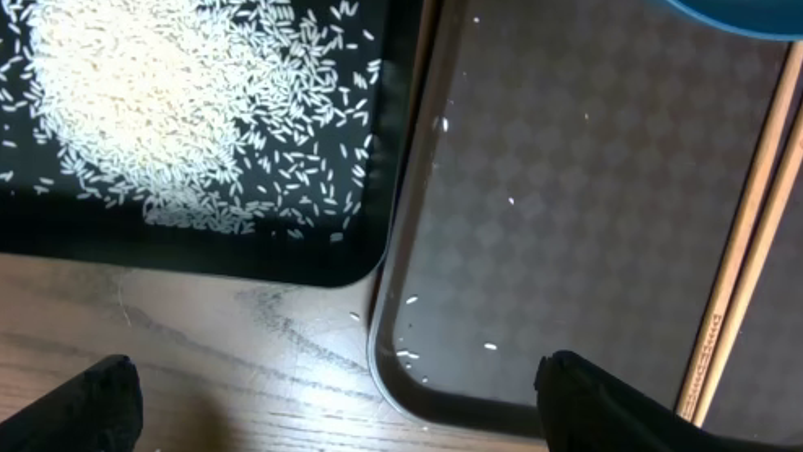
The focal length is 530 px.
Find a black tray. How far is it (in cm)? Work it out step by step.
Location: (576, 179)
Opposite edges: (414, 143), (732, 218)
Size in pixels = sqrt((732 - 414)^2 + (218 - 143)^2) = 327 px
Real size: about 17.4 cm
Depth = focal length * real size / size in pixels = 530 * 17.4 / 327 = 28.2 cm
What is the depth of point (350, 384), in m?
0.289
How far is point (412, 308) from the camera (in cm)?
27.8
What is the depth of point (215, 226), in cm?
26.6
